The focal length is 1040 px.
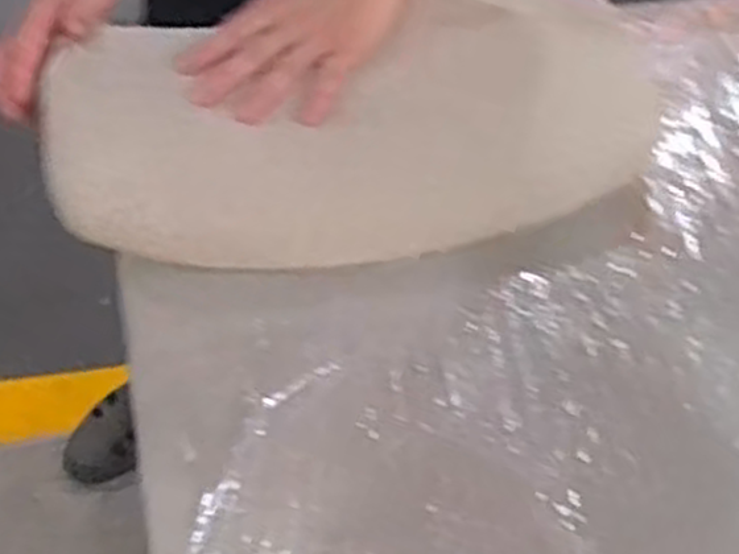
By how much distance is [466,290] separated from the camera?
735 mm

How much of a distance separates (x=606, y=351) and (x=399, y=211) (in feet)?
0.57

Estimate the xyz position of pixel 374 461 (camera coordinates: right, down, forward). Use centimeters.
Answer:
(0.3, 11.8, 66.5)

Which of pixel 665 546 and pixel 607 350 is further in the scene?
pixel 607 350

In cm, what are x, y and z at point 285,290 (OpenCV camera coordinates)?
(-5.9, 1.0, 73.1)

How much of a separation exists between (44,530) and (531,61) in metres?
1.00

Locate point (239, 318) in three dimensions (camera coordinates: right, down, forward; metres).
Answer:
(-0.091, 0.029, 0.720)

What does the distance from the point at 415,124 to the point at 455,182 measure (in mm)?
54

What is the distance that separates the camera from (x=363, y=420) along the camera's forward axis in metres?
0.68

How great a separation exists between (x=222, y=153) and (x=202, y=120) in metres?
0.03

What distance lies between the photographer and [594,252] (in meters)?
0.76

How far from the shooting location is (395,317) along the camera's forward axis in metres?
0.72

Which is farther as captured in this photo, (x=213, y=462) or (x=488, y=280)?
(x=488, y=280)

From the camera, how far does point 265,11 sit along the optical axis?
79.4 cm

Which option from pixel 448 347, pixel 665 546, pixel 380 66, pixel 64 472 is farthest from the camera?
pixel 64 472

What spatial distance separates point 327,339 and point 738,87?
42.6 cm

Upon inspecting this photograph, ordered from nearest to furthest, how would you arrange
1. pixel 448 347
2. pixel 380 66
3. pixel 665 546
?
pixel 665 546, pixel 448 347, pixel 380 66

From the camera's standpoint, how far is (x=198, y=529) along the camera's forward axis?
63.6 centimetres

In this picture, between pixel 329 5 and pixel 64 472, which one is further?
pixel 64 472

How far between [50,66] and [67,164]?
0.12 meters

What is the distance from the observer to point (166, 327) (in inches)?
28.27

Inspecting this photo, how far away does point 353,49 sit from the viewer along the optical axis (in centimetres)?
78.9

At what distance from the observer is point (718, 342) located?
0.74 metres
